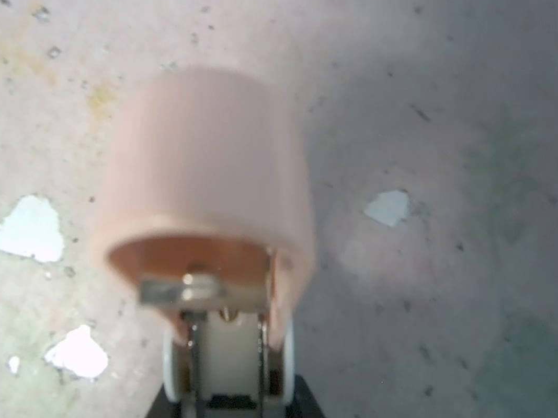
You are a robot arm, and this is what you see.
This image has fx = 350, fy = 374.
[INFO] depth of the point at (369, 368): 0.10 m
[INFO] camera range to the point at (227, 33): 0.10 m
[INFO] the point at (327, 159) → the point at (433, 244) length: 0.04 m
